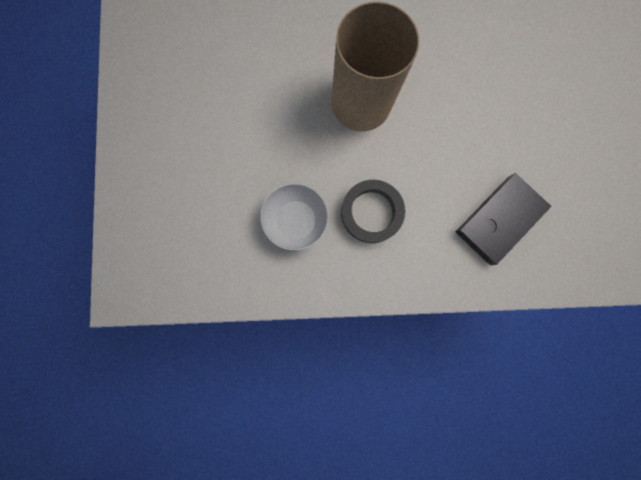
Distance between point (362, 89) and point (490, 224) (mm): 321
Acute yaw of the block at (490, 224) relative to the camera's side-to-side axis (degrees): 45
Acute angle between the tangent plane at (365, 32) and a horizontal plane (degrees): 90
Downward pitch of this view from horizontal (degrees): 84
